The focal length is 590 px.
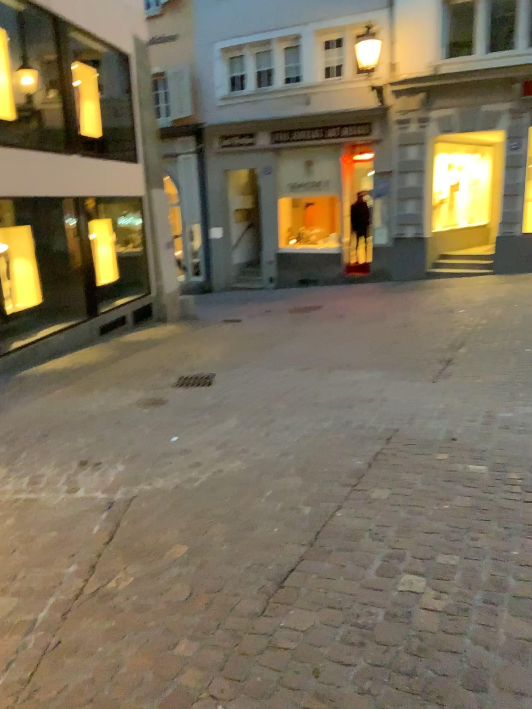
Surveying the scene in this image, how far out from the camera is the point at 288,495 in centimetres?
310

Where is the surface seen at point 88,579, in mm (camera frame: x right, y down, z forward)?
(-745, 982, 2494)

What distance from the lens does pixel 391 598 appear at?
2125mm

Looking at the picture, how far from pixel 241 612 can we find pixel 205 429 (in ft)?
7.40

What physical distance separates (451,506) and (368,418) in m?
1.46

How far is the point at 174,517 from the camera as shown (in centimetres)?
298

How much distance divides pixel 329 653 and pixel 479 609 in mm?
539

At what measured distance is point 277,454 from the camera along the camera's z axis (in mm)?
3719

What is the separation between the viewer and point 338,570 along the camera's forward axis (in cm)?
235

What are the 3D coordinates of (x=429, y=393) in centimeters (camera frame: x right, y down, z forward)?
(128, 36, 459)

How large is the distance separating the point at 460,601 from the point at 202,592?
3.17 ft

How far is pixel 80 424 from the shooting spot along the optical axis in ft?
15.3

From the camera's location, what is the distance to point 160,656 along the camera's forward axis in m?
1.99

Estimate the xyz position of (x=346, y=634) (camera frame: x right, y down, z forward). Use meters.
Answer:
(0.27, 0.96, 1.97)

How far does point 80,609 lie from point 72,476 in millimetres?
1429

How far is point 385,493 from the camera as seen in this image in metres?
2.98

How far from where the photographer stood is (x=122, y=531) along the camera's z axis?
288 centimetres
